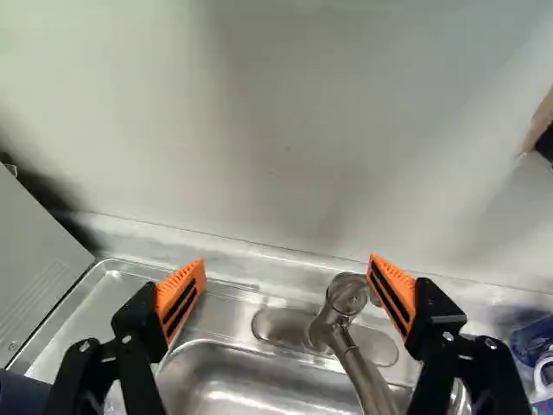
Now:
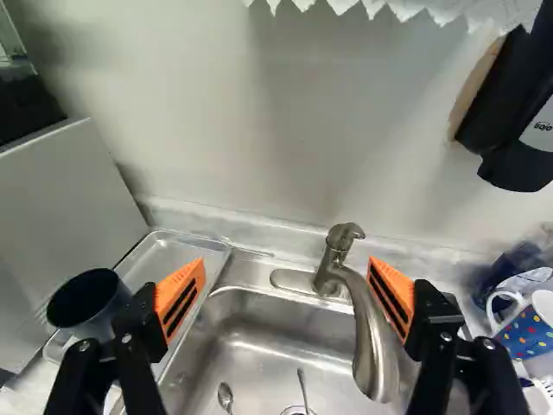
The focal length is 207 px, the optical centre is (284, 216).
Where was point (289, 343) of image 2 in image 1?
[279, 393]
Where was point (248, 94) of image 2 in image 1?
[198, 72]
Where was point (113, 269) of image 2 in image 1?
[45, 319]
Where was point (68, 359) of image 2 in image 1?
on the gripper
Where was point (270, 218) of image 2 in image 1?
[252, 244]
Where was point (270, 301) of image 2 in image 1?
[250, 356]
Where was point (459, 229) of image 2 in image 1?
[505, 264]
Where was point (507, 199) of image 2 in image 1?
out of view
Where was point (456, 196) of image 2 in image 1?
[514, 227]
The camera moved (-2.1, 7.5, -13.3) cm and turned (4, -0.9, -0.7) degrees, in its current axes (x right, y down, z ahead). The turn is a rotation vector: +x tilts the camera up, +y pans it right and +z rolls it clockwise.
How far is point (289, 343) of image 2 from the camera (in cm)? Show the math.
Match in image 1: (279, 393)
Lens distortion: small
Corrected for the turn = (279, 393) rotated by (-4, 0.9, 0.7) degrees = (280, 420)
Shift in y = 420 - 343 = 77 px
Pixels from centre = 420 - 216 = 204 px
Depth = (focal length · move down - pixels from centre · move ahead) / shift = (207 · 7.5 - 204 · (-13.3)) / 77 = (1552.5 - (-2713.2)) / 77 = 4265.7 / 77 = 55.4 cm
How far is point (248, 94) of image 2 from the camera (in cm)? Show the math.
Match in image 1: (198, 72)
Lens distortion: small
Corrected for the turn = (198, 72) rotated by (-4, 0.9, 0.7) degrees = (207, 92)
Shift in x = 207 - 248 = -41 px
Pixels from centre = 207 - 284 = -77 px
Depth = (focal length · move right - pixels from centre · move ahead) / shift = (207 · (-2.1) - (-77) · (-13.3)) / (-41) = (-434.7 - 1024.1) / (-41) = -1458.8 / (-41) = 35.6 cm
